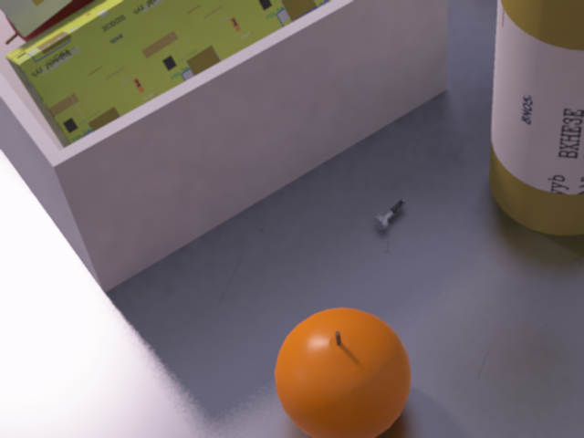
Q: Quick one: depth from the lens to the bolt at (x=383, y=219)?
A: The depth is 73 cm.
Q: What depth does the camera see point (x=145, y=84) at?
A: Around 71 cm.
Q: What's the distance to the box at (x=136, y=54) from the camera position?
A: It's roughly 70 cm from the lens.
